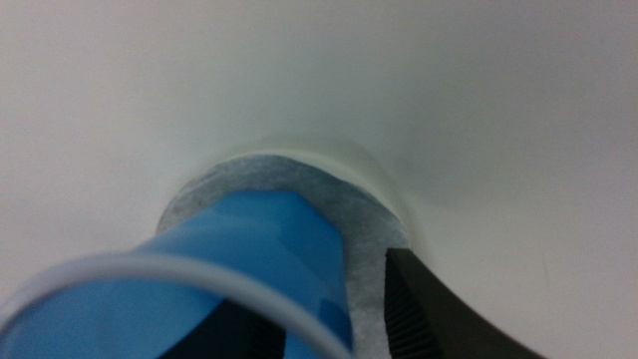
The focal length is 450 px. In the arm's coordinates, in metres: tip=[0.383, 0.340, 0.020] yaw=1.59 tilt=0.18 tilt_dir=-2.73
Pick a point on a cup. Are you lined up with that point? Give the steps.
Cup: at (269, 248)
Where the gripper would land: (341, 281)
Offset right in the picture ~ -0.019 m
Offset up in the picture ~ 0.012 m
Picture right, in the arm's axes = (cos(yaw), sin(yaw)) = (cos(1.59), sin(1.59)) = (-0.019, 1.000)
Picture up, in the arm's axes = (-sin(yaw), cos(yaw)) = (-1.000, -0.019)
Move = offset right * picture right + offset up * picture up = -0.019 * (-0.019, 1.000) + 0.012 * (-1.000, -0.019) = (-0.012, -0.019) m
Target = tip + move = (0.383, 0.340) + (-0.012, -0.019) = (0.371, 0.321) m
Distance to move = sqrt((-0.012)**2 + (-0.019)**2) = 0.022 m
Lined up (within 0.02 m)? 0.022 >= 0.02, so no
